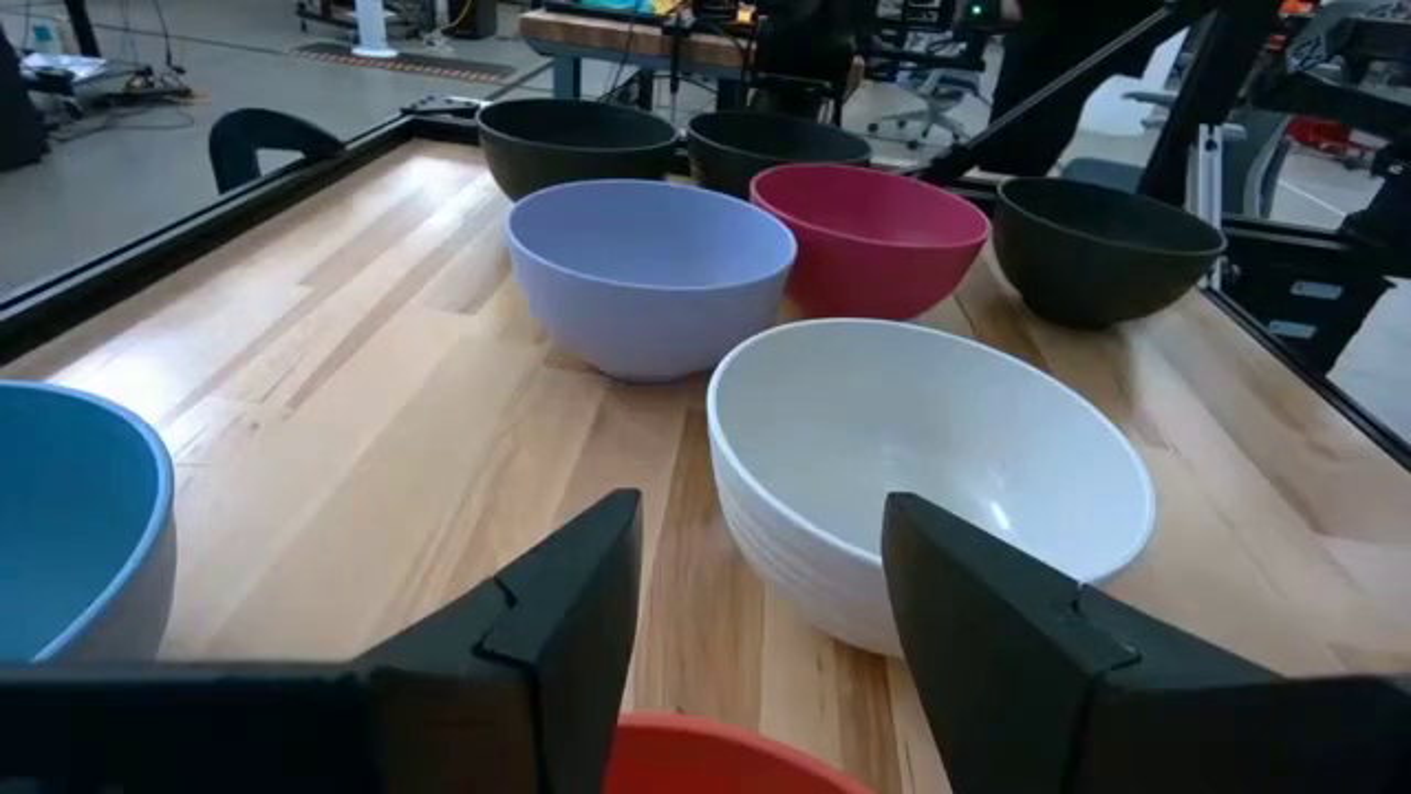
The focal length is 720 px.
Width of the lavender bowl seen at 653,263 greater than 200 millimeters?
No

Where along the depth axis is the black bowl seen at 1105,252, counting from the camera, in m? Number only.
0.441

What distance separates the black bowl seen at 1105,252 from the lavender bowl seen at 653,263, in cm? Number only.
28.1

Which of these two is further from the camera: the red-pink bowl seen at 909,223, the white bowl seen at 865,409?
red-pink bowl

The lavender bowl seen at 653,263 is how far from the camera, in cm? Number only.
44.1

